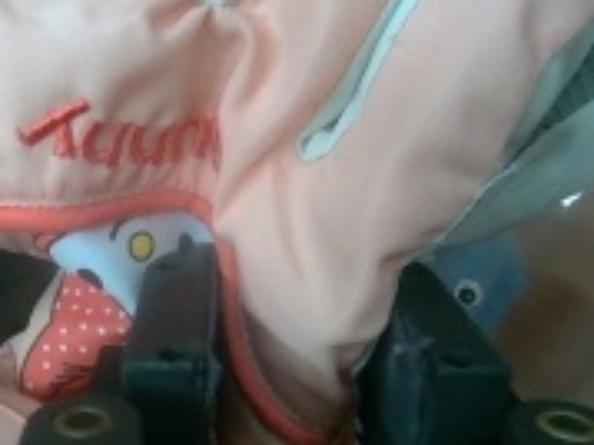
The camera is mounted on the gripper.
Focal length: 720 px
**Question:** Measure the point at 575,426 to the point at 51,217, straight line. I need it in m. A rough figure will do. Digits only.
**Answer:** 0.06

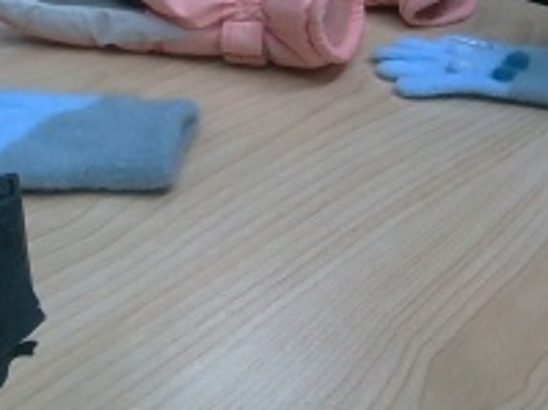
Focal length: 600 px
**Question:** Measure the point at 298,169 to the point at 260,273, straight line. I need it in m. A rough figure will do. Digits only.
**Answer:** 0.06

